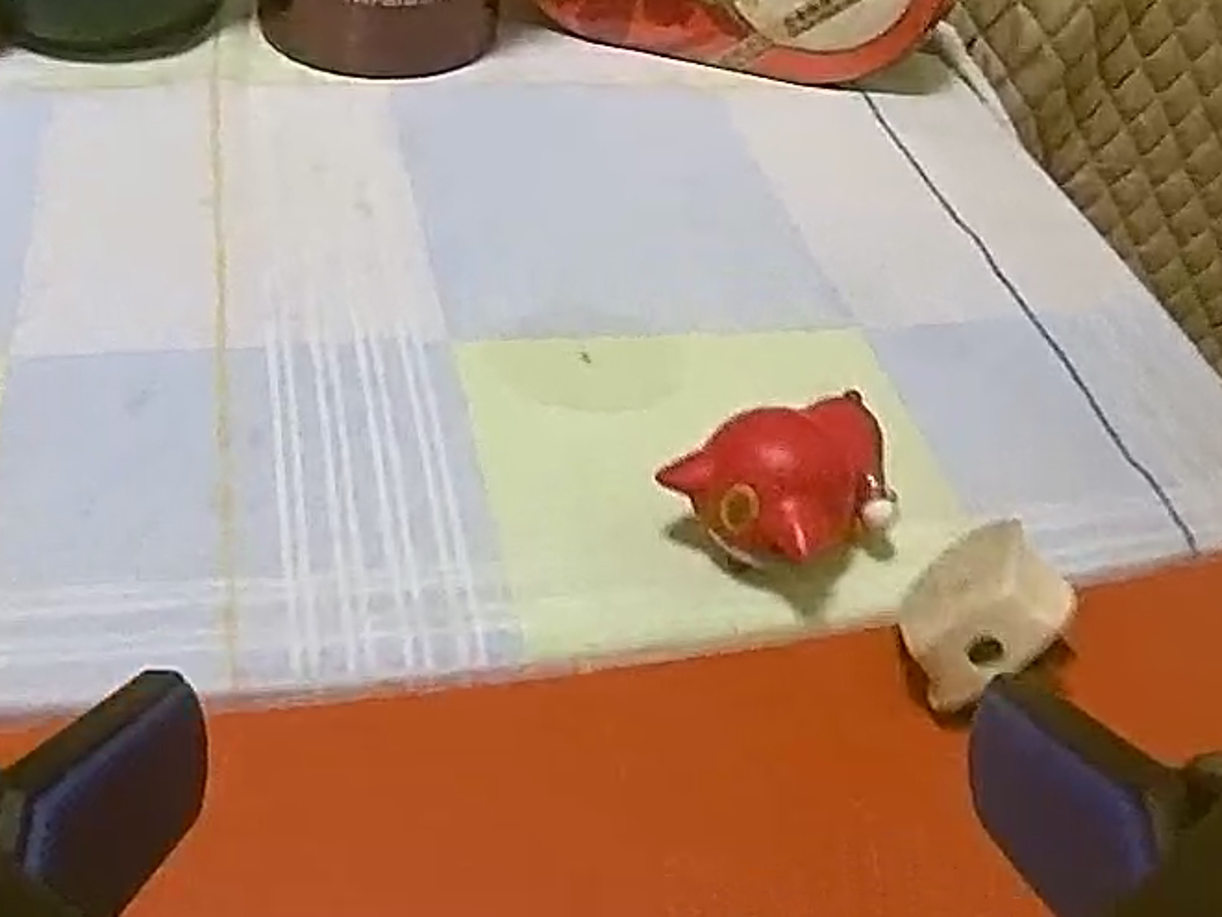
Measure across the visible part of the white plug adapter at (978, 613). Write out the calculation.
Real span ≈ 4.5 cm
Endpoints: (912, 661), (1049, 564)
Span in pixels = √((1049 - 912)² + (661 - 564)²) = 168 px
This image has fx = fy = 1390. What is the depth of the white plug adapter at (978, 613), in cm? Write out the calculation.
Depth = focal length × real span / span in pixels = 1390 × 4.5 / 168 = 37.2 cm
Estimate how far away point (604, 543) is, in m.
0.396
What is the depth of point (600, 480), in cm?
41.7
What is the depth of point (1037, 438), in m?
0.461
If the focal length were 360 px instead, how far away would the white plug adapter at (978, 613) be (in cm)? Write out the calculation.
Depth = focal length × real span / span in pixels = 360 × 4.5 / 168 = 9.6 cm
